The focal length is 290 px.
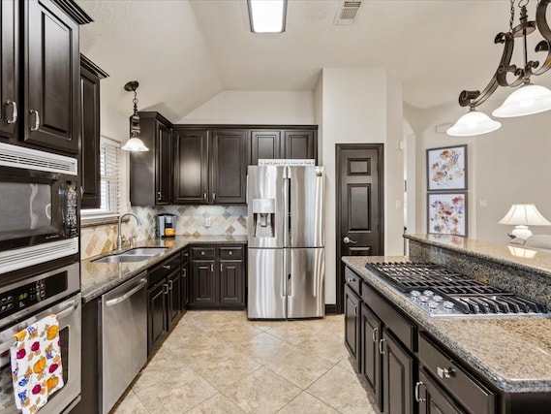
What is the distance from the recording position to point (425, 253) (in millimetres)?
2355

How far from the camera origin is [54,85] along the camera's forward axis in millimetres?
1322

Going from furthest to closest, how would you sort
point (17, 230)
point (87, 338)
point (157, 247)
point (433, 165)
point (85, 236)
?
point (433, 165) > point (157, 247) > point (85, 236) > point (87, 338) > point (17, 230)

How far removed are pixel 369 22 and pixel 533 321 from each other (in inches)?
108

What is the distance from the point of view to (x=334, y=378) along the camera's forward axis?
7.65ft

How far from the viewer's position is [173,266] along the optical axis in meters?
3.08

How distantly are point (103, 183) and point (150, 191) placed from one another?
51 cm

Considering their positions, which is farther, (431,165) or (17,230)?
(431,165)

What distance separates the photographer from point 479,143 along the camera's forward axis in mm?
4969

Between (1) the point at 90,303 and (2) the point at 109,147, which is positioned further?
(2) the point at 109,147

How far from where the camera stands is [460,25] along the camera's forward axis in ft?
9.46

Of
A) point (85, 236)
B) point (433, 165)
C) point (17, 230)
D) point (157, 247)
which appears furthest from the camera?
point (433, 165)

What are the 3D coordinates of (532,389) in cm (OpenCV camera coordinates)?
(70, 50, 79)

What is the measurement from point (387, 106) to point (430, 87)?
1.16 metres

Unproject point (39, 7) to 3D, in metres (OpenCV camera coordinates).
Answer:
(-1.02, -0.86, 1.23)

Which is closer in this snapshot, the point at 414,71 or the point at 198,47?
the point at 198,47

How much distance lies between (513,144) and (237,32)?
16.4 ft

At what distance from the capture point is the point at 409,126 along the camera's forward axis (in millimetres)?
5422

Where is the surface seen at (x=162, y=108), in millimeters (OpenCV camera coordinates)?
(-1449, -1262, 3656)

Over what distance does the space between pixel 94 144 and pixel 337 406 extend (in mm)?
2542

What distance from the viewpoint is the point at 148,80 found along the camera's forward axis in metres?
3.04

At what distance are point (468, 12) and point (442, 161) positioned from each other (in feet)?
9.51

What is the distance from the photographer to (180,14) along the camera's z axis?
8.04 ft
